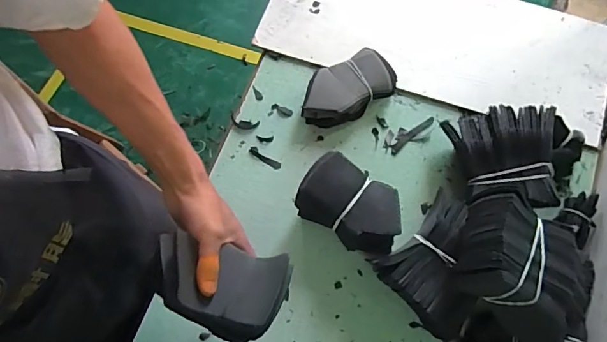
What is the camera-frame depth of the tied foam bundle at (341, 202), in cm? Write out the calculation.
Edge pixels: (306, 172), (400, 234)
Actual size across the view: about 15.2 cm
Size in pixels = sqrt((400 - 306)^2 + (234 - 172)^2) = 113 px
Focal length: about 440 px
Distance from the camera = focal length * actual size / size in pixels = 440 * 15.2 / 113 = 59.2 cm
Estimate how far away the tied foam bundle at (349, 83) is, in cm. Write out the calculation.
Edge pixels: (301, 116), (394, 71)
Actual size across the view: about 15.9 cm
Size in pixels = sqrt((394 - 301)^2 + (116 - 71)^2) = 103 px
Distance from the camera = focal length * actual size / size in pixels = 440 * 15.9 / 103 = 67.9 cm
